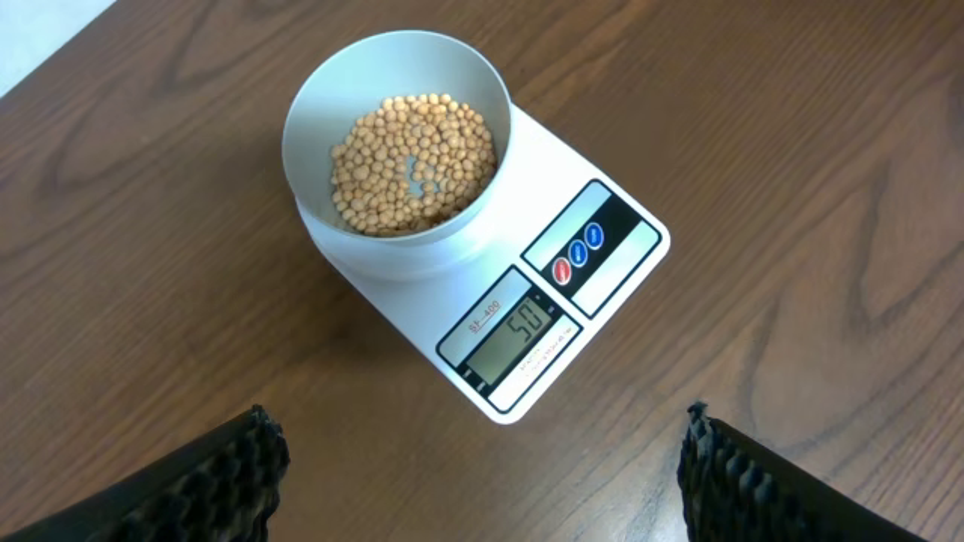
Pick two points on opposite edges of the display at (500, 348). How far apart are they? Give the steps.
True size ≈ 5.2 cm
Edges: (477, 374), (540, 307)
Size in pixels = √((540 - 477)² + (374 - 307)²) = 92 px
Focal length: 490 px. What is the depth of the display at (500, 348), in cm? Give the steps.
Depth = focal length · true size / size in pixels = 490 · 5.2 / 92 = 27.7 cm
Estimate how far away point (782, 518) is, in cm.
6.9
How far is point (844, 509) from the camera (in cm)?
6.2
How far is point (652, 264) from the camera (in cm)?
28.8
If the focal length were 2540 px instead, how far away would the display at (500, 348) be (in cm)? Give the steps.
Depth = focal length · true size / size in pixels = 2540 · 5.2 / 92 = 143.6 cm
